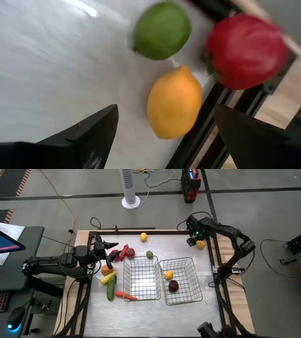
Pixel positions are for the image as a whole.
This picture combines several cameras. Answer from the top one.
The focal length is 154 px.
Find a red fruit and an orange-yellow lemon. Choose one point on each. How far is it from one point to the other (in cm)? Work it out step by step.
Red fruit: at (246, 50), depth ≈ 11.7 cm
Orange-yellow lemon: at (174, 102), depth ≈ 13.0 cm
Difference in the image plane ≈ 6.8 cm
Depth difference = 13.0 - 11.7 = 1.3 cm
Total distance = √(difference in the image plane² + depth difference²) = √(6.8² + 1.3²) = 6.9 cm
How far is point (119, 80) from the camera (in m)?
0.157
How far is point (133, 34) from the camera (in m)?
0.148
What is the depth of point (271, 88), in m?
0.193
